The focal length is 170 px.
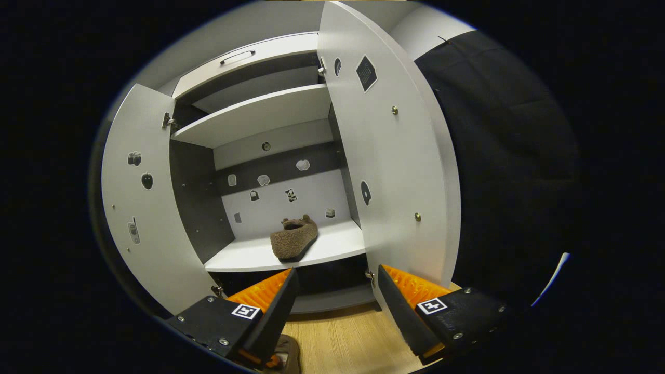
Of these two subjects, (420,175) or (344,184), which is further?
(344,184)

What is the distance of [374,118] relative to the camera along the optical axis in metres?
0.176

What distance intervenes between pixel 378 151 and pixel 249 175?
1.999ft

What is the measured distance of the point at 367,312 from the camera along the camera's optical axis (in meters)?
0.448

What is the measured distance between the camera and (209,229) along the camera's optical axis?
47.5 centimetres

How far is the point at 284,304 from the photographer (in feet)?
0.314

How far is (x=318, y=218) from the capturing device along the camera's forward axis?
691 millimetres

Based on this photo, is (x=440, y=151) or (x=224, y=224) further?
(x=224, y=224)

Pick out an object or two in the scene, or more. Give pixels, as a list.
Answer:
- handle (236, 56)

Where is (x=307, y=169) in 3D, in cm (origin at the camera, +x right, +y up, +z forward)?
(-10.4, 10.0, 67.0)

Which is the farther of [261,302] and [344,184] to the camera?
[344,184]

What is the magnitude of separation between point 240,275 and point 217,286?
21.0cm

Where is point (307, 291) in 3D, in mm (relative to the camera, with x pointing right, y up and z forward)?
(-93, -410, 491)

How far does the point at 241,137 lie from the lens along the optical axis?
2.006 ft

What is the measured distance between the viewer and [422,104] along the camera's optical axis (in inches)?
3.65

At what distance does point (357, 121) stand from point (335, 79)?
148 millimetres

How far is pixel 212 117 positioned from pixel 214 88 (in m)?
0.200

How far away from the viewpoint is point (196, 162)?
465mm
